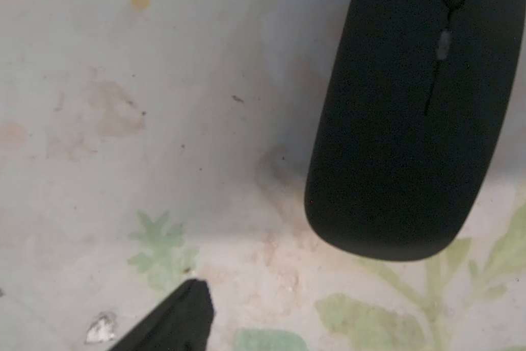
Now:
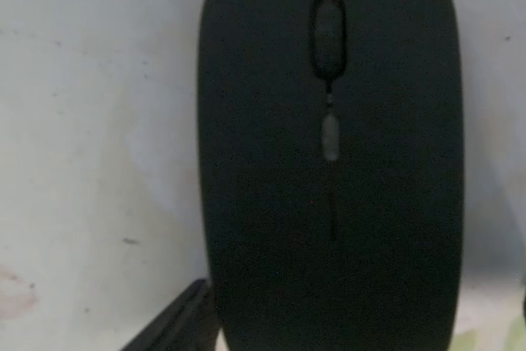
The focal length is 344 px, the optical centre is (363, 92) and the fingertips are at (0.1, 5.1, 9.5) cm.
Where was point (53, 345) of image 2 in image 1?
[143, 169]
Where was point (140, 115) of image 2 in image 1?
[277, 3]
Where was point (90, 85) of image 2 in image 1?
out of view
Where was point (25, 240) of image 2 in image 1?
[151, 74]
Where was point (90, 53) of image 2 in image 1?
out of view
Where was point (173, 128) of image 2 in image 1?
[299, 21]
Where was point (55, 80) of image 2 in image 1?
out of view
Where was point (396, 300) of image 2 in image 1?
[444, 178]
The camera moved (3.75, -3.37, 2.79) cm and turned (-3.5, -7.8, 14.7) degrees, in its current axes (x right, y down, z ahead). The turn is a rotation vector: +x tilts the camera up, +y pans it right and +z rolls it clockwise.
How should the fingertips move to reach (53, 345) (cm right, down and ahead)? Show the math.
Match in image 1: (143, 169)
Lens distortion: small
Corrected for the turn = (143, 169) rotated by (3.5, 7.8, -14.7) degrees = (228, 186)
Parallax in x = 228 - 53 = 175 px
Pixels from centre = 228 - 363 = -135 px
Depth = (focal length · move right - pixels from centre · move ahead) / parallax = (344 · 3.75 - (-135) · 2.79) / 175 = (1290 - (-376.65)) / 175 = 1666.65 / 175 = 9.5 cm
Right of the camera ≈ -8.7 cm
Down from the camera ≈ 6.5 cm
From the fingertips = (right, down, depth) - fingertips = (-8.7, 6.5, 9.5) - (0.1, 5.1, 9.5) = (-8.8, 1.4, 0.0) cm
Would the fingertips close on that exact spot? no
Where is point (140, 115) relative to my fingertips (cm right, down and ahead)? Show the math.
Match in image 1: (277, 3)
Lens distortion: small
Corrected for the turn = (277, 3) rotated by (3.5, 7.8, -14.7) degrees = (302, 2)
Parallax in x = 302 - 140 = 162 px
Pixels from centre = 302 - 363 = -61 px
Depth = (focal length · move right - pixels from centre · move ahead) / parallax = (344 · 3.75 - (-61) · 2.79) / 162 = (1290 - (-170.19)) / 162 = 1460.19 / 162 = 9.0 cm
Right of the camera = (x - centre x) · depth / focal length = (140 - 363) · 9.0 / 344 = -5.8 cm
Down from the camera = (y - centre y) · depth / focal length = (115 - 92) · 9.0 / 344 = 0.6 cm
From the fingertips = (right, down, depth) - fingertips = (-5.8, 0.6, 9.0) - (0.1, 5.1, 9.5) = (-5.9, -4.5, -0.5) cm
Would the fingertips close on that exact spot? no
